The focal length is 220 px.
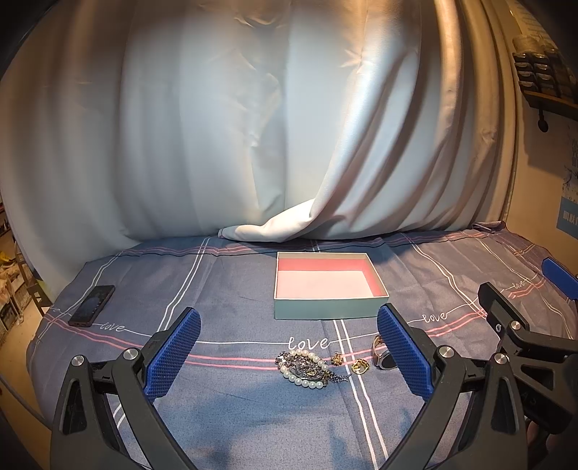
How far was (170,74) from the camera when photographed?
30.2cm

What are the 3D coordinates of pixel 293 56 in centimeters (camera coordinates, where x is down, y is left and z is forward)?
(-37.4, -0.8, 32.8)

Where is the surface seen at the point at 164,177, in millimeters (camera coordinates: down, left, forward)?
(-162, 306, 465)

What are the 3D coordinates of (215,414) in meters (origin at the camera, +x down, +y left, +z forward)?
(0.205, 0.088, 0.197)

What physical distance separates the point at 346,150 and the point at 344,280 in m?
0.270

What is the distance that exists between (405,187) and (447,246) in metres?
0.266

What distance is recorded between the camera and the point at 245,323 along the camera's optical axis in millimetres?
351

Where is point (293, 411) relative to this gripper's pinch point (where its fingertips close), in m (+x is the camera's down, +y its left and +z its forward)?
(0.165, -0.005, 0.080)

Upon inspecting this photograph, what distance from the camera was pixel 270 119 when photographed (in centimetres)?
44.2

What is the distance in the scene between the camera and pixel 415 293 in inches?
15.85

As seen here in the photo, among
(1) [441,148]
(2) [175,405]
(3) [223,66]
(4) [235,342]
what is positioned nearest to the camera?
(2) [175,405]

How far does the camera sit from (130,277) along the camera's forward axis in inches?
17.99

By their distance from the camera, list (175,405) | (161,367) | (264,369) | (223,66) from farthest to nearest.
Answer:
(223,66)
(264,369)
(175,405)
(161,367)

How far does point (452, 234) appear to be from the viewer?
63.2 cm

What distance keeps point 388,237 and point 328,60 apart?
521 mm

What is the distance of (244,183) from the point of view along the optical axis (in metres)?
0.543

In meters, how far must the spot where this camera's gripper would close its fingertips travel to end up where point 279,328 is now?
0.241

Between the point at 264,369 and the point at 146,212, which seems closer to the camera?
the point at 264,369

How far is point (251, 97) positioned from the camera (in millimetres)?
422

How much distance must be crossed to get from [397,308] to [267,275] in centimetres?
28.1

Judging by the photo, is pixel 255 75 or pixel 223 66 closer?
pixel 223 66

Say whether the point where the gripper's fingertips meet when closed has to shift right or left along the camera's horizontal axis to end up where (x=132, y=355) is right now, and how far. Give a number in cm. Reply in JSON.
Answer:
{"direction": "left", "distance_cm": 5.9}

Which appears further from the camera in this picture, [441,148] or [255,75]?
[441,148]

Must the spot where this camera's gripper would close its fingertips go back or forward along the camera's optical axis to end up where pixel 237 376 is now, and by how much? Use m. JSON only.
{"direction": "forward", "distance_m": 0.124}

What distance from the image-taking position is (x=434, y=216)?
23.96 inches

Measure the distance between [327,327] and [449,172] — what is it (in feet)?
1.913

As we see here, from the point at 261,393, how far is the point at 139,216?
57.3cm
